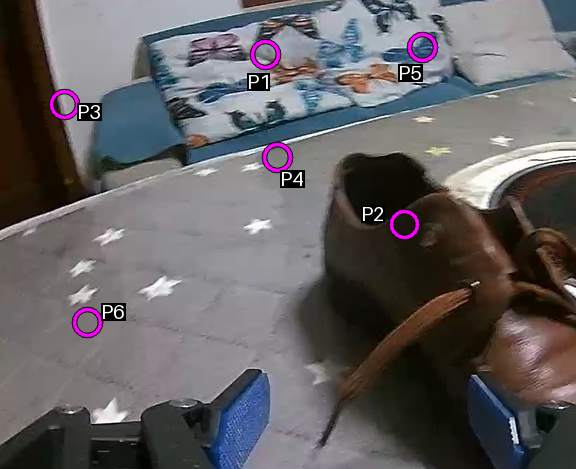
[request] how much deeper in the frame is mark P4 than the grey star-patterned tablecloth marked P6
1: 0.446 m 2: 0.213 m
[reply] 2
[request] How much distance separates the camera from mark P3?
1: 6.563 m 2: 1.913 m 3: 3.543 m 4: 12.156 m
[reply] 2
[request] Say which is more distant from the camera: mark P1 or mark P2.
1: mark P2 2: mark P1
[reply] 2
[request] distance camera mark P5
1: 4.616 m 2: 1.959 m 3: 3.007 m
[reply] 2
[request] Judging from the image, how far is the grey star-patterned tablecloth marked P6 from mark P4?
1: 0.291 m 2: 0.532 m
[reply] 1
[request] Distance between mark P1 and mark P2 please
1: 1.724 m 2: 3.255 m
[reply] 1
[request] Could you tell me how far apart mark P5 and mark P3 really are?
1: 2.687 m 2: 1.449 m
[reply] 2
